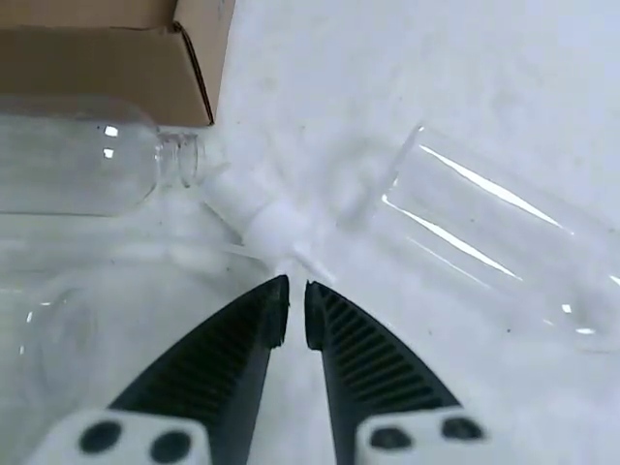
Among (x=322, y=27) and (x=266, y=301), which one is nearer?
(x=266, y=301)

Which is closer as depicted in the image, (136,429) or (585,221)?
(136,429)

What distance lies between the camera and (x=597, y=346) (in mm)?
178

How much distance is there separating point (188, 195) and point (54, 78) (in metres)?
0.062

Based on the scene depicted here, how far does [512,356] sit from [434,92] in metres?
0.122

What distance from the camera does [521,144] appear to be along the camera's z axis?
0.203 m

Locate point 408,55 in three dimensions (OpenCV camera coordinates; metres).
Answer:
(0.044, -0.086, 0.214)

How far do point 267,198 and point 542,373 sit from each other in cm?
12.9

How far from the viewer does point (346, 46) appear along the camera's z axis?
212 millimetres

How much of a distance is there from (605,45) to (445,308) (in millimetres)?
171

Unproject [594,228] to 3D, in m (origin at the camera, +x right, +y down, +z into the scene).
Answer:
(0.122, -0.002, 0.193)

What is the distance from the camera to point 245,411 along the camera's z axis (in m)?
0.097

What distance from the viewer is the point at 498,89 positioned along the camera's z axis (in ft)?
0.697

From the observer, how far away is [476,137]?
0.663 ft

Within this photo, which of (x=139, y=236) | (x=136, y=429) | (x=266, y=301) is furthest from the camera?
(x=139, y=236)

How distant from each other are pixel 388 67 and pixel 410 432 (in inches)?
7.00

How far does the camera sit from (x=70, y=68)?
0.501ft

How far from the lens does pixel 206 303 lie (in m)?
0.165

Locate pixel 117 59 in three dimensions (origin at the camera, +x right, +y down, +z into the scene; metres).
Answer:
(-0.068, -0.058, 0.148)

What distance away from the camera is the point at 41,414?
0.490 feet

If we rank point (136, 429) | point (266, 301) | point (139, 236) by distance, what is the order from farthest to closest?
point (139, 236), point (266, 301), point (136, 429)

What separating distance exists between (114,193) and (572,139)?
0.205 m
